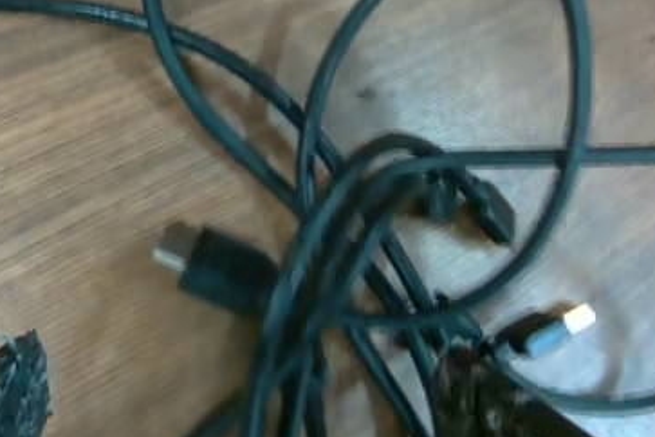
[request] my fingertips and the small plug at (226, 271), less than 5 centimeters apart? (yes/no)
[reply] no
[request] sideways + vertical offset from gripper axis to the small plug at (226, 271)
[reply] left: 0.6 centimeters and down: 2.7 centimeters
